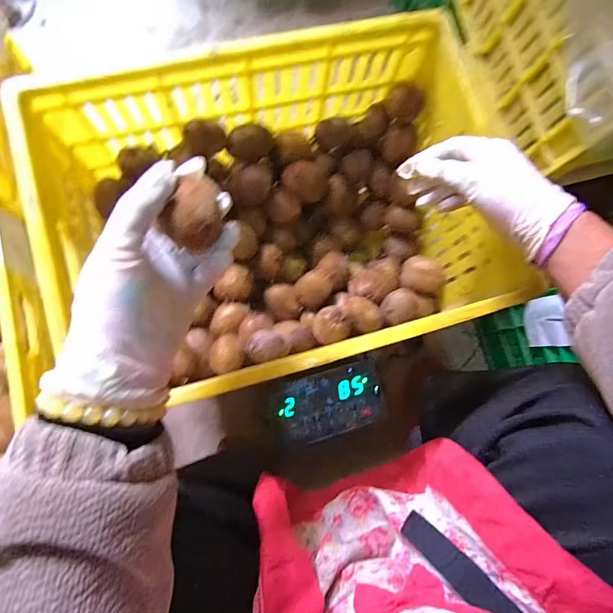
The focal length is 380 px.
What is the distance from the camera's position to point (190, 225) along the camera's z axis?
24.9 centimetres

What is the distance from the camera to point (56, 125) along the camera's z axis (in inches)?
17.66

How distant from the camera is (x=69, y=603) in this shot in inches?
7.64

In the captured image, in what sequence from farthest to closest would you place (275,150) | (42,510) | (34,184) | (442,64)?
(275,150)
(442,64)
(34,184)
(42,510)

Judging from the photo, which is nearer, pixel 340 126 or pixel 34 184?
pixel 34 184

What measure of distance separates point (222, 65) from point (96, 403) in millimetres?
380

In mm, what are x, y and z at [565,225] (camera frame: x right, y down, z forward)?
(197, -61, 284)

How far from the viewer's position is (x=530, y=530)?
1.025ft

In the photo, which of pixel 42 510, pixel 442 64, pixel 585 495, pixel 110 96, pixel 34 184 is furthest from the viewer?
pixel 442 64

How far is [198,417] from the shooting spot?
27.05 inches

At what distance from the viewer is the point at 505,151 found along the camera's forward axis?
33.8 cm

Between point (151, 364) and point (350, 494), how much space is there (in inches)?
15.37

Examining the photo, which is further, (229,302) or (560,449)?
(229,302)

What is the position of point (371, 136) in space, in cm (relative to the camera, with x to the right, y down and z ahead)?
(9.7, -25.2, 56.4)

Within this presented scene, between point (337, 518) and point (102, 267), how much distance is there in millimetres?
447

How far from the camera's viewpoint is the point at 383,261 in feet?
1.95

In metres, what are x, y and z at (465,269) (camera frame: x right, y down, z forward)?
(0.222, -0.051, 0.523)

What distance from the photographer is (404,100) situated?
49.5cm

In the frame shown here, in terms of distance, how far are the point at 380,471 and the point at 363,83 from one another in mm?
552

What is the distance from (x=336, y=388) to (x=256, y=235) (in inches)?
11.18

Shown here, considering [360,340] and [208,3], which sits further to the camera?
[208,3]

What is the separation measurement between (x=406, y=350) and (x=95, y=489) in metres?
0.64

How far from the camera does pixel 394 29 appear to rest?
0.44 metres
